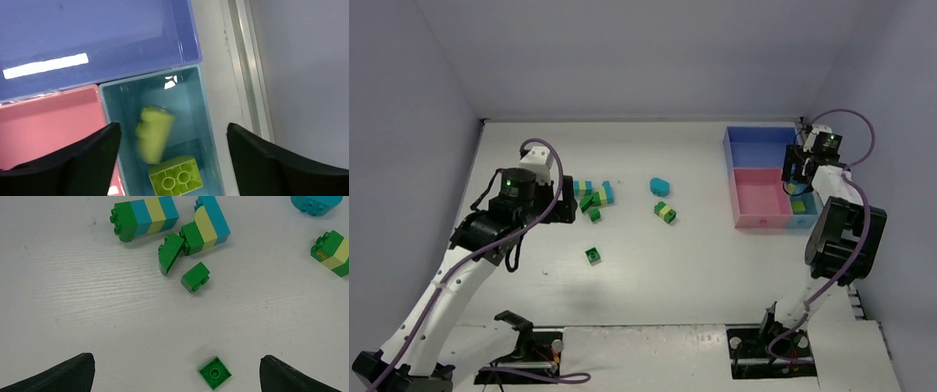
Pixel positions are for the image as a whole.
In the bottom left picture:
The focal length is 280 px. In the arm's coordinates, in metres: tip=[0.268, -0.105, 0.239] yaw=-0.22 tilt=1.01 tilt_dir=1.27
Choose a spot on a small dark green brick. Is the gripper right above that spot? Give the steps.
Small dark green brick: at (215, 372)
Spot straight below the gripper: (160, 362)
Error right in the picture ≈ 0.071 m
Error up in the picture ≈ -0.013 m
Picture right, in the arm's axes = (cos(yaw), sin(yaw)) = (cos(-0.22), sin(-0.22)) = (0.976, -0.218)
Picture up, in the arm's axes = (-sin(yaw), cos(yaw)) = (0.218, 0.976)
Move = error right × picture right + error up × picture up = 0.071 × (0.976, -0.218) + (-0.013) × (0.218, 0.976) = (0.066, -0.028) m
New position = tip + move = (0.268, -0.105) + (0.066, -0.028) = (0.334, -0.133) m
Length of the move = √(0.066² + (-0.028)²) = 0.072 m
Lined up (within 0.02 m)? 0.072 ≥ 0.02, so no
